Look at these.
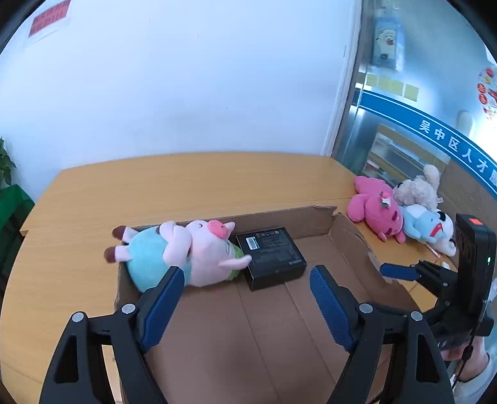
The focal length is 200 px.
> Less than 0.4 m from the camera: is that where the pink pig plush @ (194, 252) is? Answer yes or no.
yes
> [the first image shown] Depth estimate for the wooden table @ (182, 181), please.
0.578 m
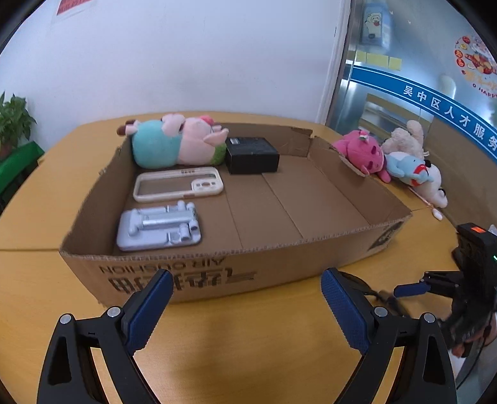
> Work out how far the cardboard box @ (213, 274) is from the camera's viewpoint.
0.150 m
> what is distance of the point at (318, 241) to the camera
0.162 m
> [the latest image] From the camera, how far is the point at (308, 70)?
0.869 m
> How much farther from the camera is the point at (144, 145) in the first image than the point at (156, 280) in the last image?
0.602 m
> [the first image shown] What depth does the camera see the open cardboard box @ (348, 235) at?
0.397 m
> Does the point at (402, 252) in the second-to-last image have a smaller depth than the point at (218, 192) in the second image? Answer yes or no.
no
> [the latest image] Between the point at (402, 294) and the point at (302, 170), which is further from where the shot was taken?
the point at (302, 170)
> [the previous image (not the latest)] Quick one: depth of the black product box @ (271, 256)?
0.324 m
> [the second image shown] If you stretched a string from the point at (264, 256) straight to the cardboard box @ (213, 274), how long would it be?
0.043 m
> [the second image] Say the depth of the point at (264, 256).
0.152 m
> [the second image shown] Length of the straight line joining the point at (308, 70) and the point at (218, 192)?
0.976 m
